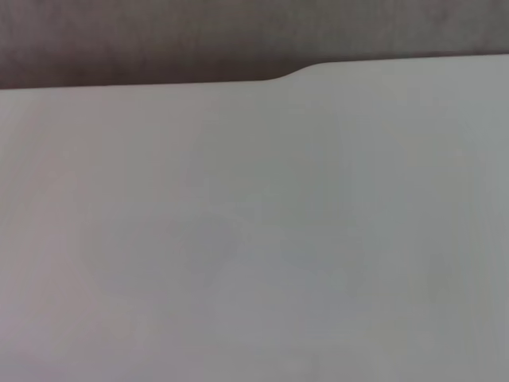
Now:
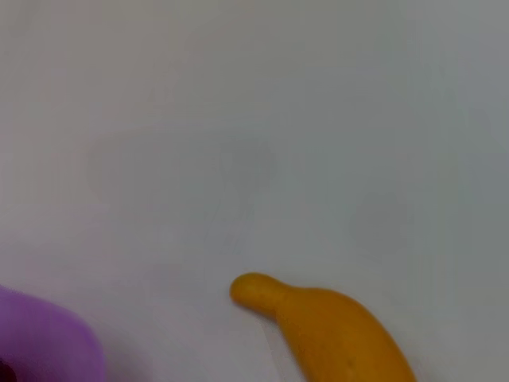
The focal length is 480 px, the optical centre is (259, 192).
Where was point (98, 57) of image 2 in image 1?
[88, 180]
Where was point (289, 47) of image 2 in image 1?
[250, 168]
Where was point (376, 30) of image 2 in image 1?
[321, 152]
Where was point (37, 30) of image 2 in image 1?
[36, 157]
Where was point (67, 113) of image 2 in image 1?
[61, 232]
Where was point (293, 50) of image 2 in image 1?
[253, 171]
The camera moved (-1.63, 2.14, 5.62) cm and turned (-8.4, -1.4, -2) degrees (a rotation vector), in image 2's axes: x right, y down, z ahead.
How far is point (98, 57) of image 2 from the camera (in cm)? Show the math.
Match in image 1: (88, 180)
Lens distortion: small
With the camera's turn undone = (88, 180) rotated by (8.4, 1.4, 2) degrees = (100, 103)
Disparity in y = 103 - 57 = 46 px
Pixels from centre = 103 - 192 = -89 px
Depth = (focal length · move down - pixels from centre · move ahead) / disparity = (480 · 2.14 - (-89) · 5.62) / 46 = (1027.2 - (-500.18)) / 46 = 1527.38 / 46 = 33.2 cm
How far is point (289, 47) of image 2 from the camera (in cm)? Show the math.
Match in image 1: (250, 168)
Lens distortion: small
With the camera's turn undone = (250, 168) rotated by (8.4, 1.4, 2) degrees = (264, 96)
Disparity in y = 96 - 47 = 49 px
Pixels from centre = 96 - 192 = -96 px
Depth = (focal length · move down - pixels from centre · move ahead) / disparity = (480 · 2.14 - (-96) · 5.62) / 49 = (1027.2 - (-539.52)) / 49 = 1566.72 / 49 = 32.0 cm
